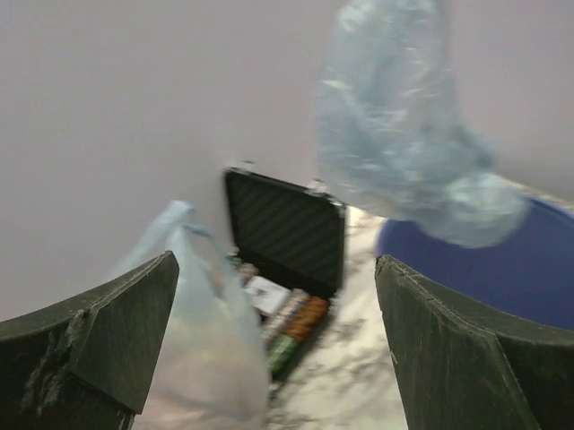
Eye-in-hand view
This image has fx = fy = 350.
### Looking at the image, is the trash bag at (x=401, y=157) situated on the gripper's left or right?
Right

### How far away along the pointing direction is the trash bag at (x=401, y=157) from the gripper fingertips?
About 143 mm

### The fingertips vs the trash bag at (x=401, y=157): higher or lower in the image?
Lower

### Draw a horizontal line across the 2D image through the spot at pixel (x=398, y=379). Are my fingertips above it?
Yes

